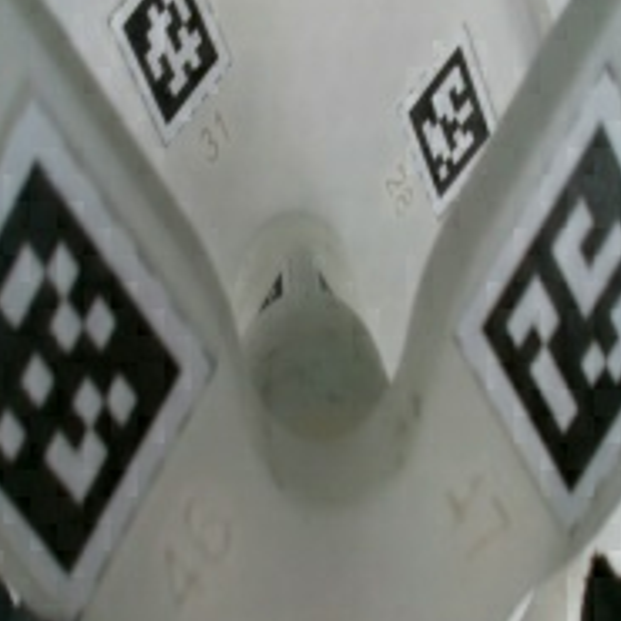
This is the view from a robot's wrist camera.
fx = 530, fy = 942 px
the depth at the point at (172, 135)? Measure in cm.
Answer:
approx. 16.6 cm
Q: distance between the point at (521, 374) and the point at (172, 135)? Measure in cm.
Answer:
approx. 13.2 cm
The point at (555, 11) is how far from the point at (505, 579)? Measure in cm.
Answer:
approx. 12.5 cm
